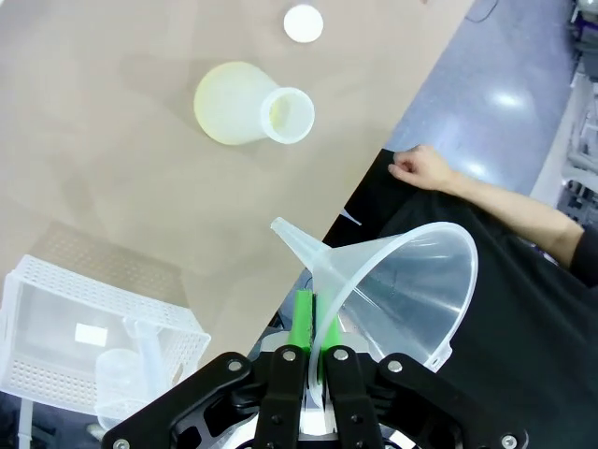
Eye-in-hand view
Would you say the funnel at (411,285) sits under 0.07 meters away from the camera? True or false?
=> false
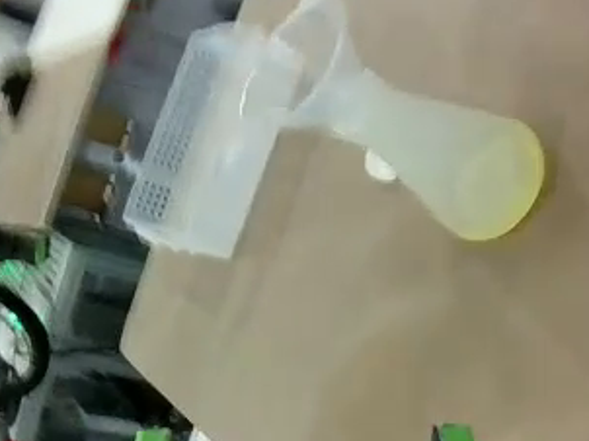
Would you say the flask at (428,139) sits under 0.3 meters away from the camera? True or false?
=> false
